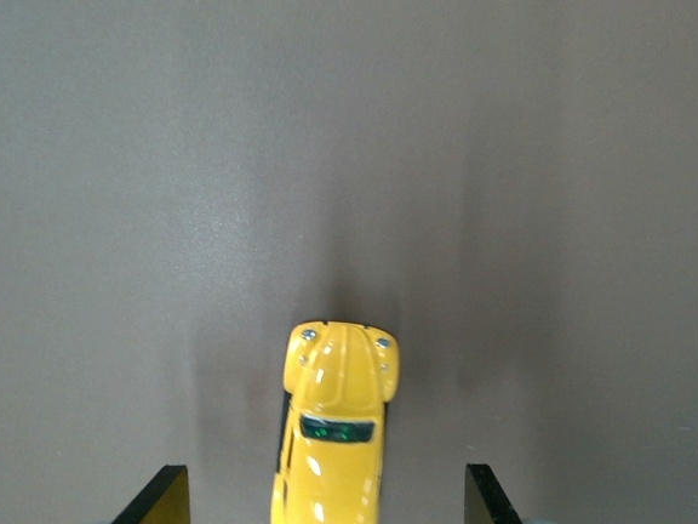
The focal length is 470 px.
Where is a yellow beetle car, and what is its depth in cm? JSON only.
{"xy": [342, 366], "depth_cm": 18.2}
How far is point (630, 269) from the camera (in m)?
0.216
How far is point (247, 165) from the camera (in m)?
0.199
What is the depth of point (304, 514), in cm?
18.3
